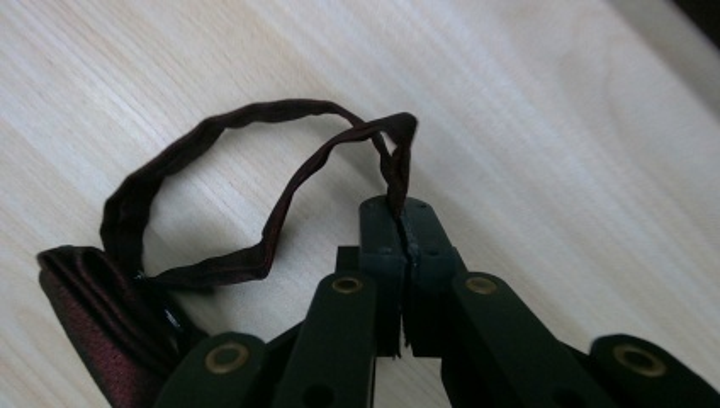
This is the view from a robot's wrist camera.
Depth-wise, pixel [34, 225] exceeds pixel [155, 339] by 3 centimeters.
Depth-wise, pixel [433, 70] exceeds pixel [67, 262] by 3 centimeters.
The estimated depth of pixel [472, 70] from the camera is 11 centimeters.
